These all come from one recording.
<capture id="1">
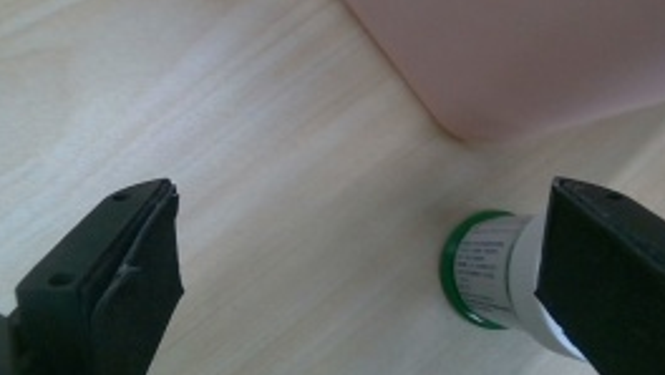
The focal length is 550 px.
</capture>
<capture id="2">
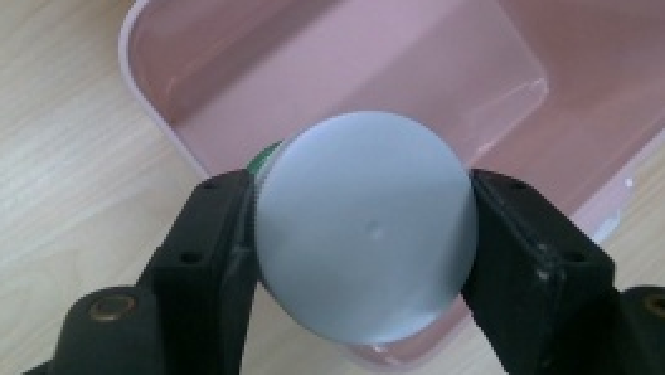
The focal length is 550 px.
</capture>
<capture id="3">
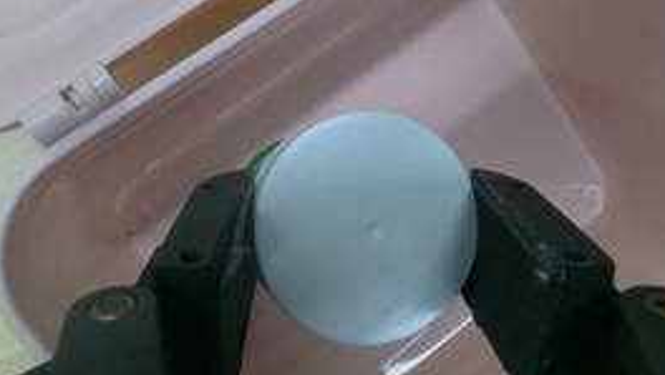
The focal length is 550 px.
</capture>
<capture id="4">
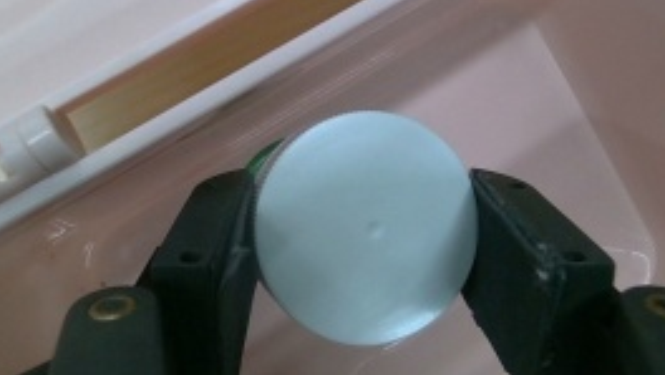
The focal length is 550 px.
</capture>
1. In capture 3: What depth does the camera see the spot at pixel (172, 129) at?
233 millimeters
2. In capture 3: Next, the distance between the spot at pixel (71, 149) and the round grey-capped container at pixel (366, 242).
63 millimeters
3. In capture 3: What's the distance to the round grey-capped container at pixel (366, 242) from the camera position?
94 millimeters
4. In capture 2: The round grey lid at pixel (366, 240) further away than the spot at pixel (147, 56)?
no
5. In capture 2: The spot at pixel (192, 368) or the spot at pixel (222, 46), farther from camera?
the spot at pixel (222, 46)
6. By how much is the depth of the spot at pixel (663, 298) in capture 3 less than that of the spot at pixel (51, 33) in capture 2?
209 millimeters
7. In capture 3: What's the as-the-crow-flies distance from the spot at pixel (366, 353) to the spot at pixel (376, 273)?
174 millimeters
